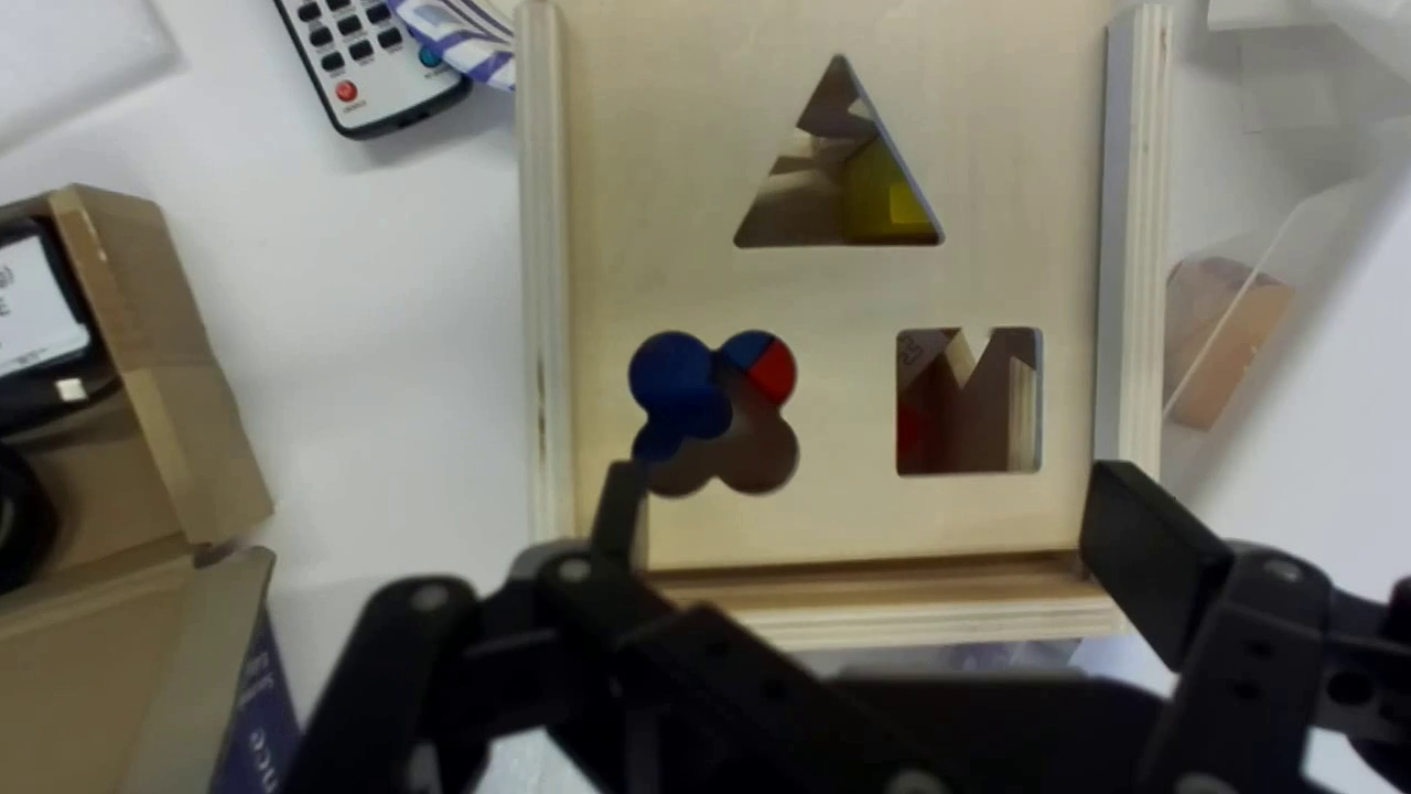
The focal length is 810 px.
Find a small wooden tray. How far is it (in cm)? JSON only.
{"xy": [869, 558], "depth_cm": 17.6}
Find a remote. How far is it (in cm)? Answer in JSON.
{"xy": [384, 81], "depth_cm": 27.1}
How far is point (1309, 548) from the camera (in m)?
0.327
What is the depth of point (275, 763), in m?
0.287
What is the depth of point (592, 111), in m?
0.167
